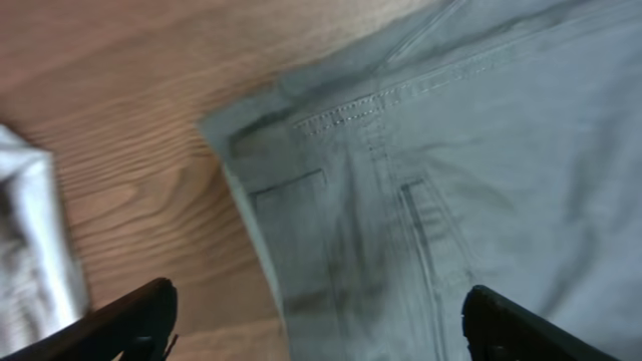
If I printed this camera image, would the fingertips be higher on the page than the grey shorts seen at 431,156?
No
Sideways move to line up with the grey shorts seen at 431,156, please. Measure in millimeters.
Right 73 millimeters
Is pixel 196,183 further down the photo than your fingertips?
No
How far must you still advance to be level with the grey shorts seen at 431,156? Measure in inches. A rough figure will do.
5 inches
